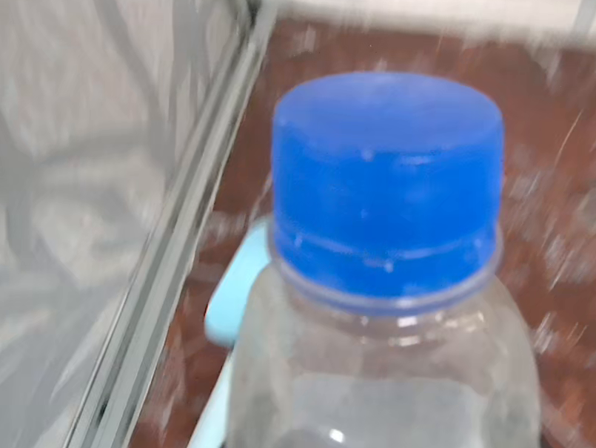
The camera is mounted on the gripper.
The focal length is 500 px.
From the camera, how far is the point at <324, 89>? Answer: around 8.1 centimeters
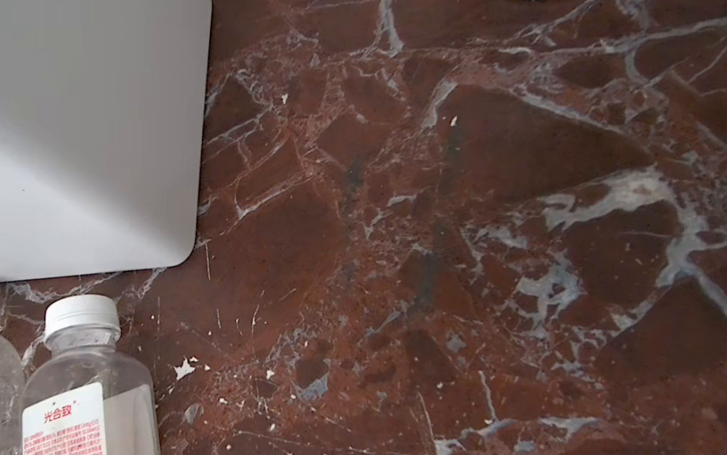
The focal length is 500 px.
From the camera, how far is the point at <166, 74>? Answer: around 27.1 centimeters
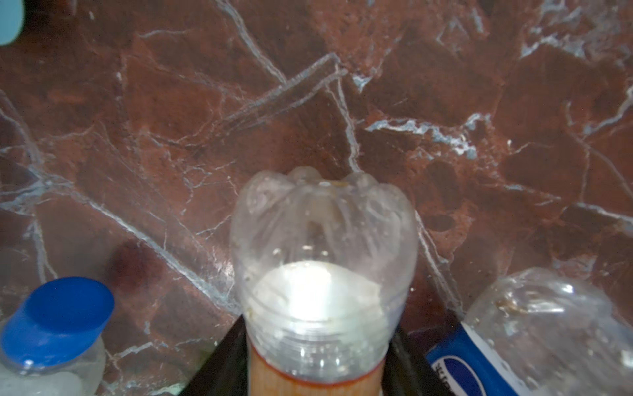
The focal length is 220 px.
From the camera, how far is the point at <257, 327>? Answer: around 7.3 centimeters
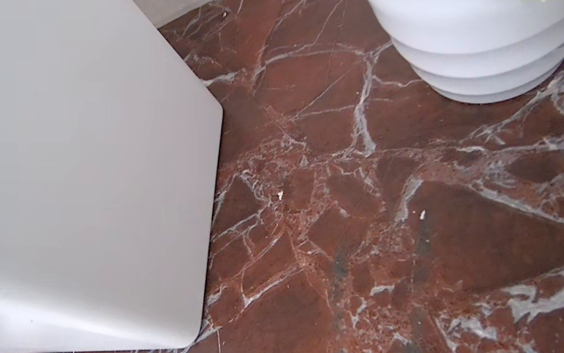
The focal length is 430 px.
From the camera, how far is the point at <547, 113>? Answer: around 25.9 centimeters
